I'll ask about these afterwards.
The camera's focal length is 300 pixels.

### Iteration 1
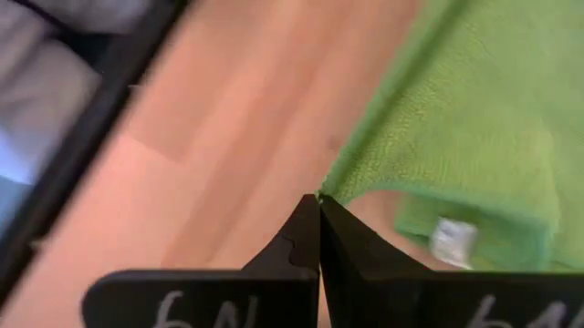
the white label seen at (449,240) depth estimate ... 15.2cm
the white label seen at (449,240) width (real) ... 2.1cm

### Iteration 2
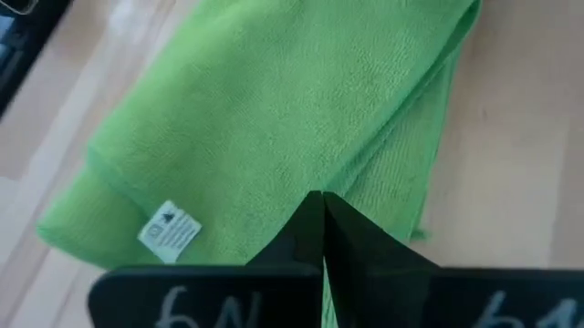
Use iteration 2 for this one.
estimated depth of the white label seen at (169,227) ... 13.7cm
